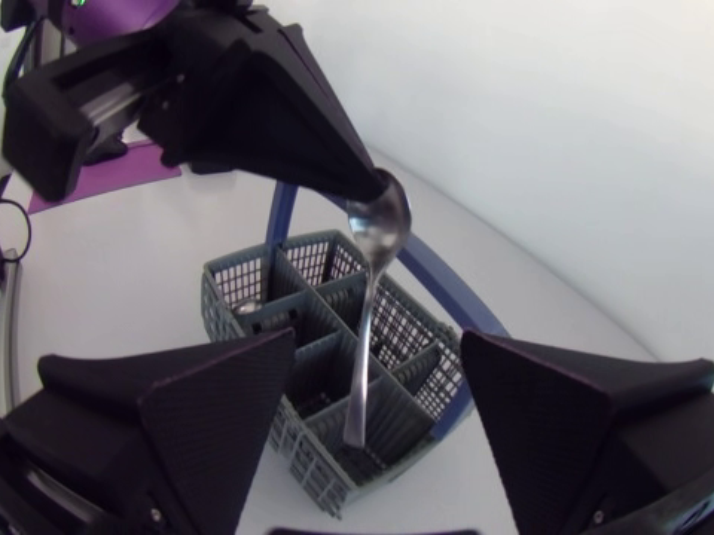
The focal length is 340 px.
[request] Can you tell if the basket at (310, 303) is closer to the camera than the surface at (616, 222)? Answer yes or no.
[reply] yes
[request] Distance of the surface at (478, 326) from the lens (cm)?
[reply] 15.2cm
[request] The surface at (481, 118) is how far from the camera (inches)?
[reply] 26.2in
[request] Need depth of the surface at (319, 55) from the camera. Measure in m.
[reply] 1.012m
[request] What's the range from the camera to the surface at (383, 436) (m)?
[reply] 0.254m
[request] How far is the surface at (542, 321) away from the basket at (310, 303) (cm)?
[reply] 40.8cm
